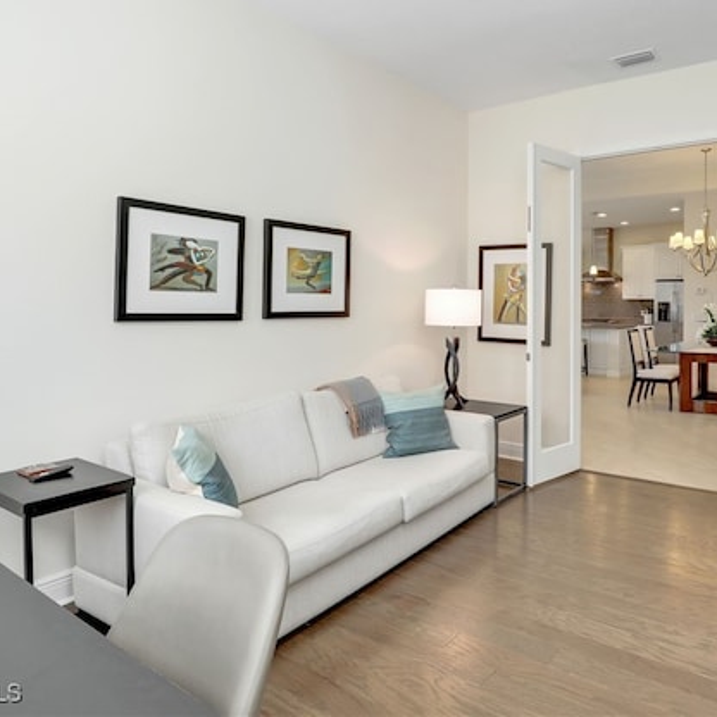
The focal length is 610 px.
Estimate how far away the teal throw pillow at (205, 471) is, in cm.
251.4
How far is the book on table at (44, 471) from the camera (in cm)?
229.5
